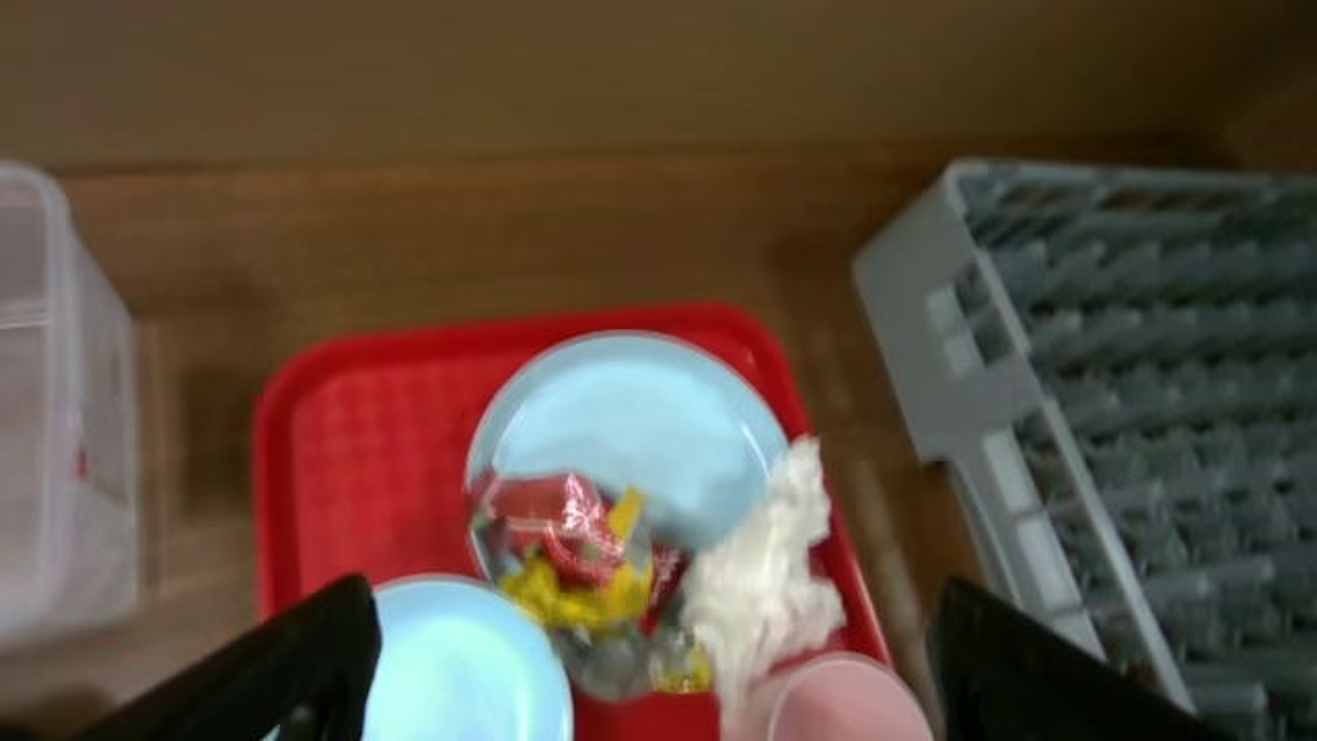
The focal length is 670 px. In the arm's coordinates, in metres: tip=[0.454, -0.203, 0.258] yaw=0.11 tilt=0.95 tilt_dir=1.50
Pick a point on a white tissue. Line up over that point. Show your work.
White tissue: at (762, 614)
Going straight down, the gripper lands at: (523, 680)
Error right in the image ≈ 0.110 m
Error up in the image ≈ 0.031 m
Image right, in the arm's axes = (cos(yaw), sin(yaw)) = (cos(0.11), sin(0.11)) = (0.994, 0.110)
Image up, in the arm's axes = (-sin(yaw), cos(yaw)) = (-0.110, 0.994)
Move = error right × image right + error up × image up = 0.110 × (0.994, 0.110) + 0.031 × (-0.110, 0.994) = (0.106, 0.043) m
Goal = tip + move = (0.454, -0.203) + (0.106, 0.043) = (0.560, -0.160) m
Distance to move = √(0.106² + 0.043²) = 0.114 m
Already lined up (within 0.02 m)? 0.114 ≥ 0.02, so no
